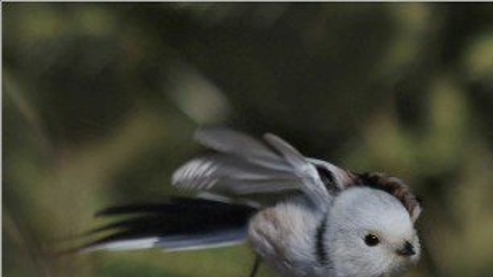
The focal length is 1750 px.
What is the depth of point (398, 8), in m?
0.604
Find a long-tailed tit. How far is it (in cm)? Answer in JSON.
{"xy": [279, 218], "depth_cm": 56.5}
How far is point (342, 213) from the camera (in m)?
0.550
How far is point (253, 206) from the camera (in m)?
0.570
